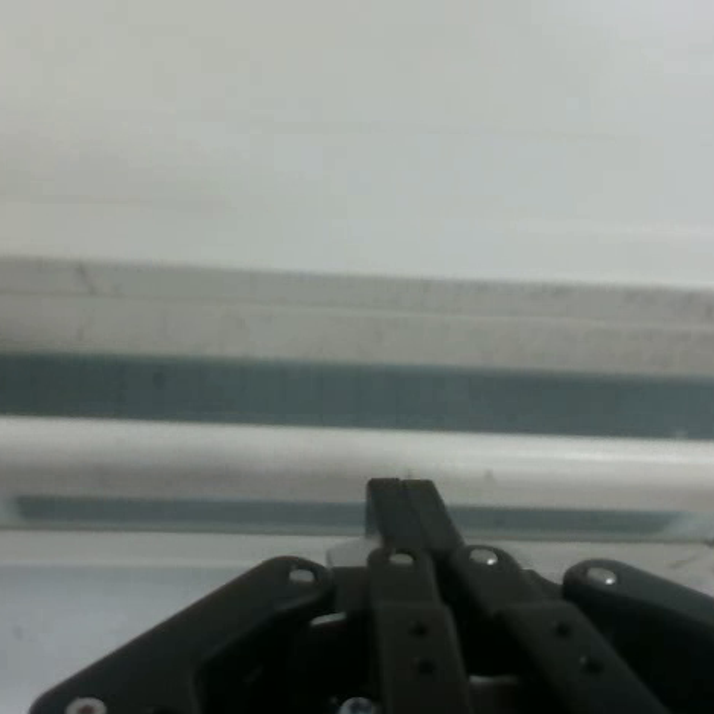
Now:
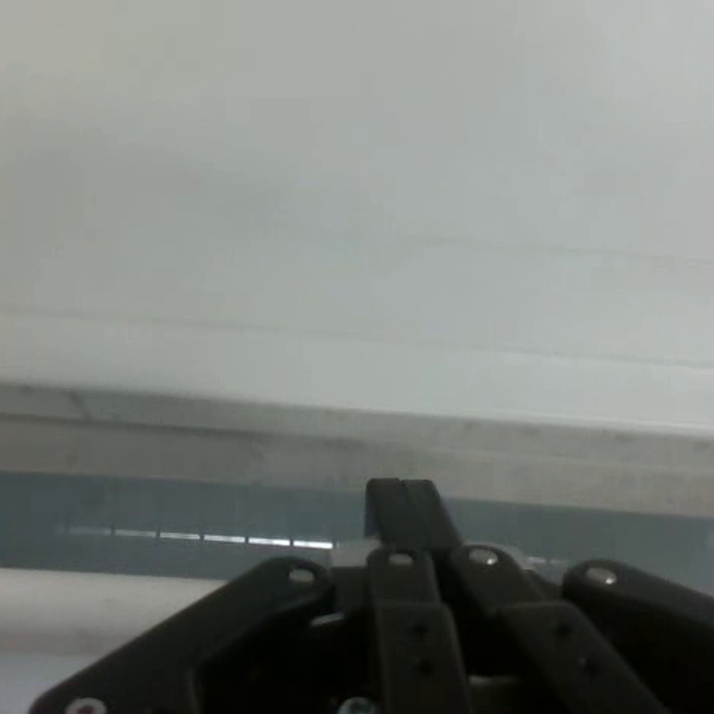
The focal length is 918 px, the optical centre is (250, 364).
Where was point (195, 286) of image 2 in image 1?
[186, 173]
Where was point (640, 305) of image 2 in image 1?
[586, 177]
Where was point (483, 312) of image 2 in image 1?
[445, 187]
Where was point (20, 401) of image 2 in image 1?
[35, 275]
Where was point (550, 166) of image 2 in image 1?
[505, 59]
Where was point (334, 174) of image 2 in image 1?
[308, 72]
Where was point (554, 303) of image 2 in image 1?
[509, 178]
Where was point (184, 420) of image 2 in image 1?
[181, 290]
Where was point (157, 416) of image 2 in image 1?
[157, 287]
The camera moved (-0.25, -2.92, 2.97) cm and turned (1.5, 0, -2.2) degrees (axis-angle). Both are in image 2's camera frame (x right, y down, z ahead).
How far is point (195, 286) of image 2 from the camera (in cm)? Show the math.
Match in image 1: (186, 173)
Lens distortion: small
Corrected for the turn = (186, 173) rotated by (-1.5, 0, 2.2) degrees = (193, 196)
Shift in y = 196 - 286 = -90 px
Pixels from centre = 196 - 364 = -168 px
Depth = (focal length × move down - pixels from centre × move ahead) / shift = (918 × (-2.92) - (-168) × 2.97) / (-90) = (-2680.56 - (-498.96)) / (-90) = -2181.6 / (-90) = 24.2 cm
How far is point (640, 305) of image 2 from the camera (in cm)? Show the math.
Match in image 1: (586, 177)
Lens distortion: small
Corrected for the turn = (586, 177) rotated by (-1.5, 0, 2.2) degrees = (591, 215)
Shift in y = 215 - 305 = -90 px
Pixels from centre = 215 - 364 = -149 px
Depth = (focal length × move down - pixels from centre × move ahead) / shift = (918 × (-2.92) - (-149) × 2.97) / (-90) = (-2680.56 - (-442.53)) / (-90) = -2238.03 / (-90) = 24.9 cm
